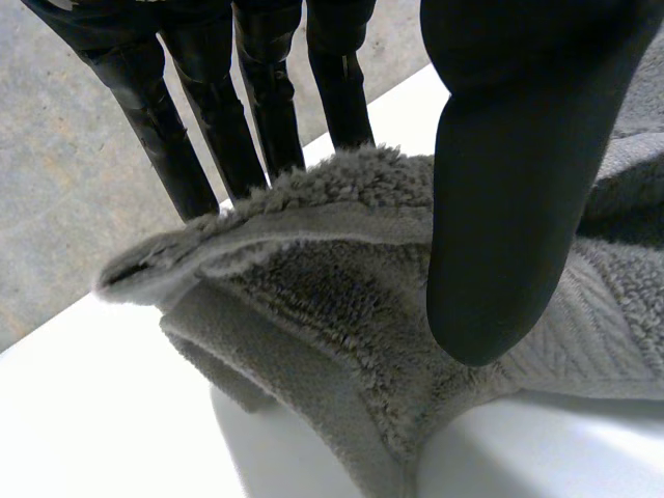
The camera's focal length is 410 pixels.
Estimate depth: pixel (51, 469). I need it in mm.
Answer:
314 millimetres
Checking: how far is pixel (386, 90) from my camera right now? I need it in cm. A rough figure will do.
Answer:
72 centimetres
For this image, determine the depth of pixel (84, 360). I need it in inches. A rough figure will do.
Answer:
17 inches
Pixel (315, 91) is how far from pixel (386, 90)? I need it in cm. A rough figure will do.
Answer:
14 centimetres
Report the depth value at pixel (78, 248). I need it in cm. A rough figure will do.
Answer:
55 centimetres
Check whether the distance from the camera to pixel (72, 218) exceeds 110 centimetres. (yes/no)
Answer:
no
